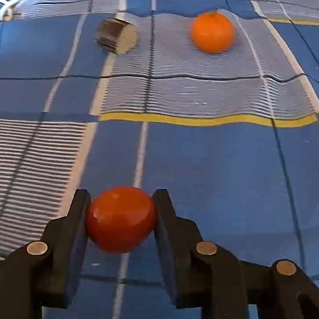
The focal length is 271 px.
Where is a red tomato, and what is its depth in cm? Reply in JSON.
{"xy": [121, 225], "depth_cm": 9.7}
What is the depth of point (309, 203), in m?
0.123
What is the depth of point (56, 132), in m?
0.189
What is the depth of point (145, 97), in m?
0.200
